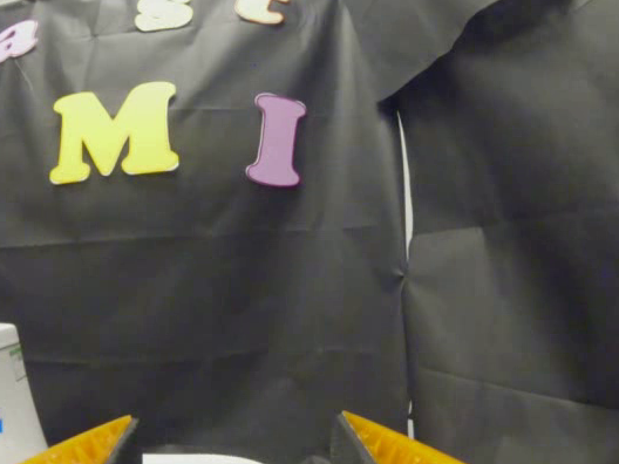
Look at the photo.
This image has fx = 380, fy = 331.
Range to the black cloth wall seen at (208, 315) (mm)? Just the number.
1046
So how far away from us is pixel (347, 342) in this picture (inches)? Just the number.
41.6
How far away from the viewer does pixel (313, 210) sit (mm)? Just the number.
1091
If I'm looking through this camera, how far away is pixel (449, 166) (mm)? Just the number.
843
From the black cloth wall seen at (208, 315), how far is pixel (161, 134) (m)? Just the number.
0.620
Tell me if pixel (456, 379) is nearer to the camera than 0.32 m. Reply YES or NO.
NO
